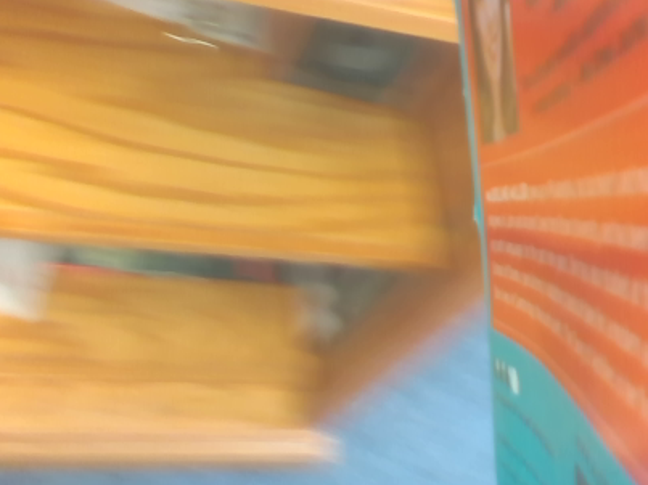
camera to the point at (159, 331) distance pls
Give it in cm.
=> 115.2 centimetres.
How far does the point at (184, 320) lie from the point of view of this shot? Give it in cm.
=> 116.7 centimetres.
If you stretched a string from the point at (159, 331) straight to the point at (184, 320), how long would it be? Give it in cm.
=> 3.2 centimetres.
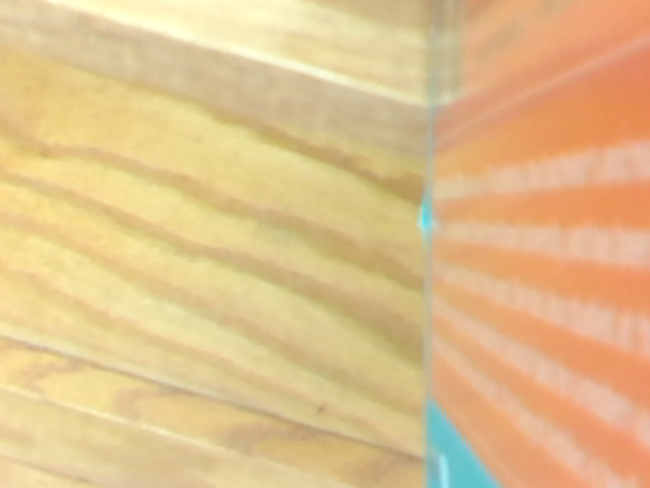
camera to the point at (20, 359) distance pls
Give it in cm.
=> 47.3 centimetres.
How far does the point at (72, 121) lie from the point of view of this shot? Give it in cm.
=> 49.2 centimetres.
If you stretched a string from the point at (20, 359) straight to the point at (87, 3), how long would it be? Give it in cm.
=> 31.4 centimetres.
